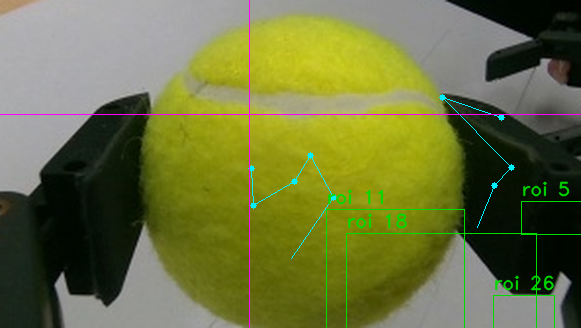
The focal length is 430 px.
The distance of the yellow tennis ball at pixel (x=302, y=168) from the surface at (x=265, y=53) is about 2 cm.
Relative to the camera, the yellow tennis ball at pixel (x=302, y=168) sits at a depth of 6 cm.
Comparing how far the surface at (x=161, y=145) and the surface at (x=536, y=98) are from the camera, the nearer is the surface at (x=161, y=145).
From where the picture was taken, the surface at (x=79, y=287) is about 8 cm away.
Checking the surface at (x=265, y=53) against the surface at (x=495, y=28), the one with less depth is the surface at (x=265, y=53).
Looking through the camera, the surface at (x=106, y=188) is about 7 cm away.
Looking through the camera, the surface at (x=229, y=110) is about 6 cm away.
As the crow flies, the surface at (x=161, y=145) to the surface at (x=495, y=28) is 51 cm.
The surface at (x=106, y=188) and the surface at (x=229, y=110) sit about 3 cm from each other.
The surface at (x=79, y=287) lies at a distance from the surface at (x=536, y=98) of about 44 cm.
